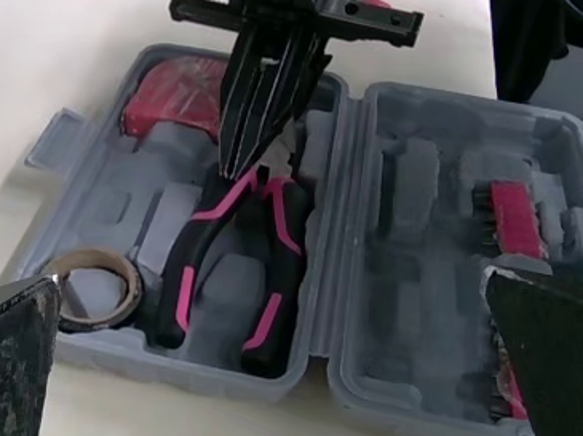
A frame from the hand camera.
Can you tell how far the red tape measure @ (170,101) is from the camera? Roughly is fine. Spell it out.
thirty-two centimetres
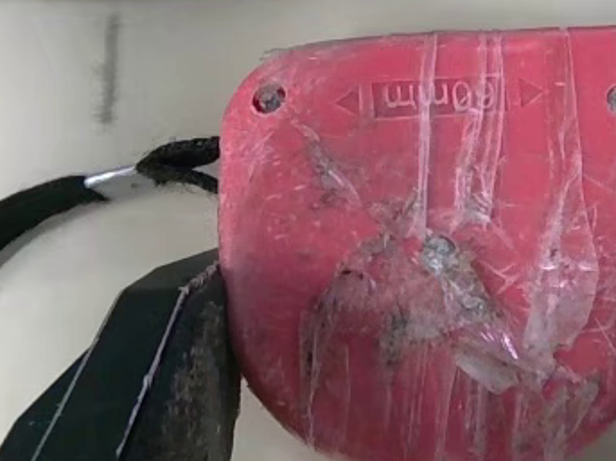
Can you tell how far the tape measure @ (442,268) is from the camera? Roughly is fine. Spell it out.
eight centimetres
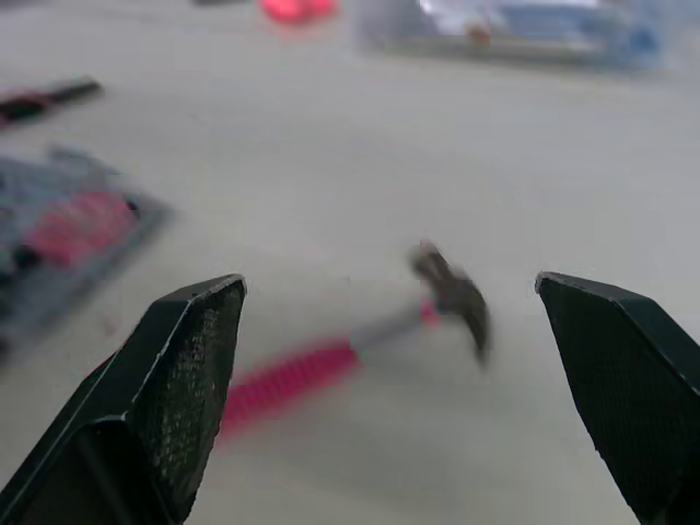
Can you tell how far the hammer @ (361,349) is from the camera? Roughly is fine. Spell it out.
twenty-one centimetres
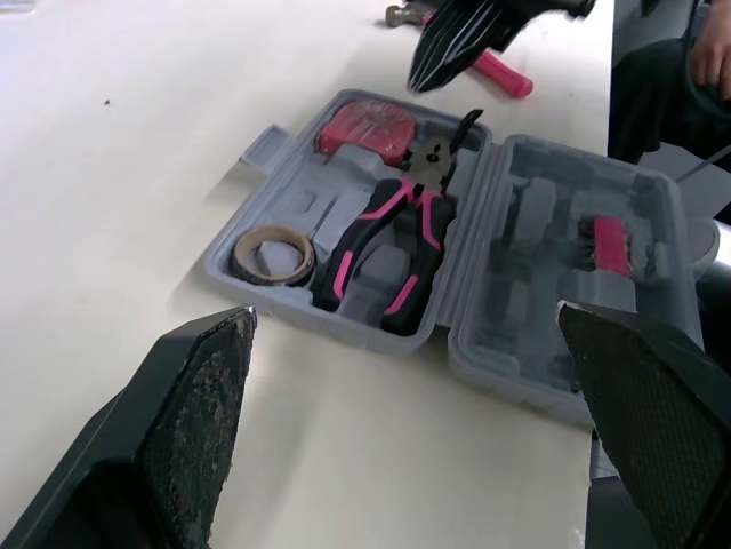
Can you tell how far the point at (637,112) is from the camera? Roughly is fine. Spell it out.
ninety centimetres
